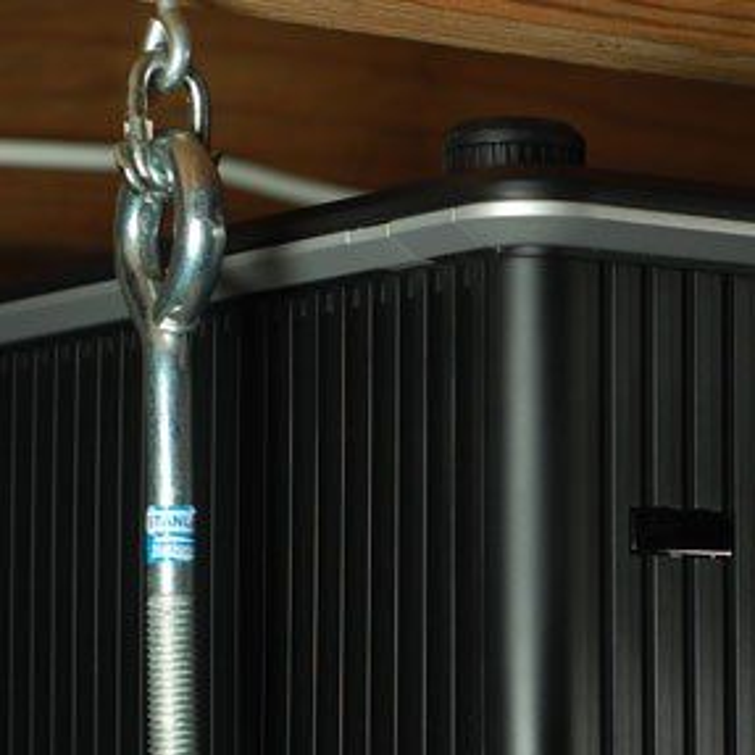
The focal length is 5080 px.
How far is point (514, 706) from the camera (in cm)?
138.7
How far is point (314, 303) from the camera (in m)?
1.453
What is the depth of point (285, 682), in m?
1.457
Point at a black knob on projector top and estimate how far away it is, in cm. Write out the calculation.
Position in the image: (511, 143)
Edges: (443, 148), (582, 140)
Size in pixels = sqrt((582 - 443)^2 + (148 - 140)^2) = 139 px
Actual size: about 3.9 cm
Distance = focal length * actual size / size in pixels = 5080 * 3.9 / 139 = 142.5 cm
